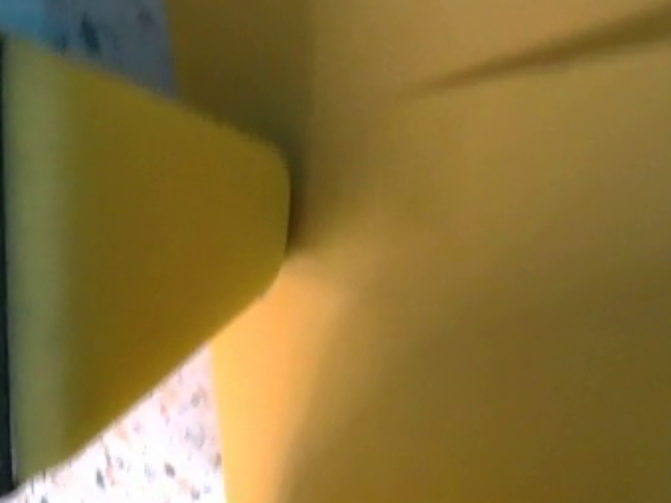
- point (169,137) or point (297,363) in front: point (169,137)
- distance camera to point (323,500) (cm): 9
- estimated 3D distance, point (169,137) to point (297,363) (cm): 4
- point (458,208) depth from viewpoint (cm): 8
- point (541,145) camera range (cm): 7
